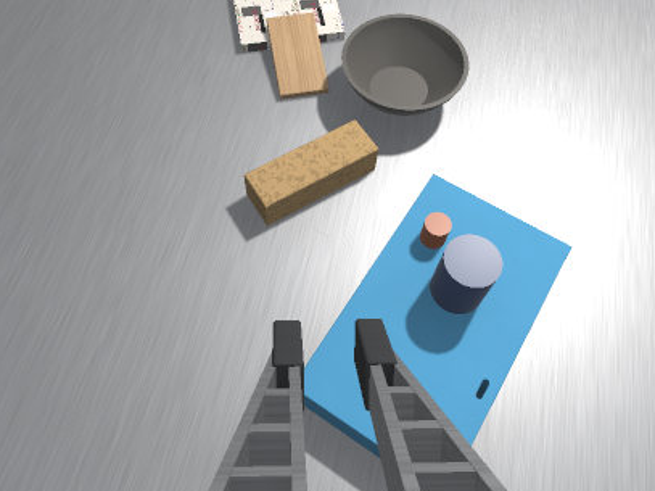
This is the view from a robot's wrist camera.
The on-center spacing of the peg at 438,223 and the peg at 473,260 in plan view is 3.8 centimetres.
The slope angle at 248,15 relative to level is 0°.
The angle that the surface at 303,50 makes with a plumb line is 80°.
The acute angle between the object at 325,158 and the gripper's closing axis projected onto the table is 29°.
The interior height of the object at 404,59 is 3.3 centimetres.
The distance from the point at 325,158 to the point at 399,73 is 11.9 centimetres.
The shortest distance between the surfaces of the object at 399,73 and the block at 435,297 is 4.9 centimetres.
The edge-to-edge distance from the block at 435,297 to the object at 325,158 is 4.2 centimetres.
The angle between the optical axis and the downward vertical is 26°.
